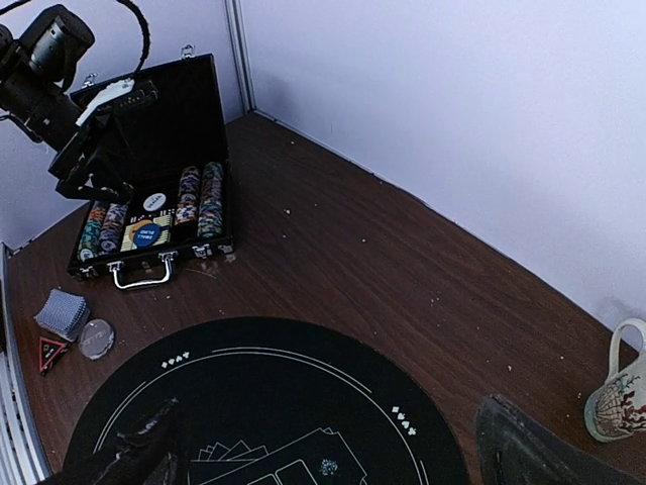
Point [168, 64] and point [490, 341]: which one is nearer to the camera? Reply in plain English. The nearer to the camera, of point [168, 64] and point [490, 341], is point [490, 341].
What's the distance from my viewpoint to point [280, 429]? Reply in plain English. The camera depth at point [280, 429] is 33.6 centimetres.
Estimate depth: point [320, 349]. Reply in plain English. The range from the camera to point [320, 349] is 40.3 centimetres.
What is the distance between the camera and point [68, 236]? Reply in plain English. The camera is separated from point [68, 236] by 55.1 centimetres.
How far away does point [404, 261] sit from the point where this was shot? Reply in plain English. The picture puts point [404, 261] at a depth of 49.1 centimetres.
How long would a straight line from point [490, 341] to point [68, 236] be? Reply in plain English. Straight-line distance, point [490, 341] to point [68, 236]: 75.8 centimetres.
